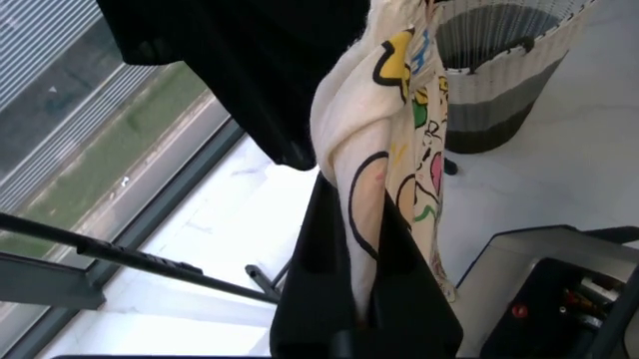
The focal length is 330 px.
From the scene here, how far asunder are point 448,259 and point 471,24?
785 millimetres

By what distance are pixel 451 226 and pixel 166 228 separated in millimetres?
1363

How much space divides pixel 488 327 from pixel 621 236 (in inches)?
15.34

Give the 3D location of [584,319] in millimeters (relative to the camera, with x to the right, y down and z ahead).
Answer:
(606, 311, 733)

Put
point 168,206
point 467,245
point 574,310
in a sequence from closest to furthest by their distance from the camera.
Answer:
point 574,310 → point 467,245 → point 168,206

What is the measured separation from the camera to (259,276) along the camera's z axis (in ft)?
4.476

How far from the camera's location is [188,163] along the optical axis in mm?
1661

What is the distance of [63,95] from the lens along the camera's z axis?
45.48 inches

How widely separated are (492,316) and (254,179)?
3.718 feet

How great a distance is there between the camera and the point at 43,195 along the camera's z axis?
1.277 m

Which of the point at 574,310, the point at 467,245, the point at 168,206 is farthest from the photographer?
the point at 168,206

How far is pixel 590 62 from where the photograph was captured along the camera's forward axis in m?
1.106

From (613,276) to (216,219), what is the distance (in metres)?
1.461

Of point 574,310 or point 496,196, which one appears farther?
point 496,196

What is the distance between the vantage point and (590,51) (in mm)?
1120

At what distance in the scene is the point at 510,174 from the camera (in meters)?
1.074

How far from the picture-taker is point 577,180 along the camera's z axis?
3.230ft

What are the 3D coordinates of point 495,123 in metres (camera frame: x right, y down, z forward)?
(0.572, -0.189, 1.034)

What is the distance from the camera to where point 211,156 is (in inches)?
65.09

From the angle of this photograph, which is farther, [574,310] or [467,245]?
[467,245]

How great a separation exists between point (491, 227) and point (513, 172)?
20.7 cm

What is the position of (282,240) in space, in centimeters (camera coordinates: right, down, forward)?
(-15.0, 25.4, 140.9)

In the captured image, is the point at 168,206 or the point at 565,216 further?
the point at 168,206
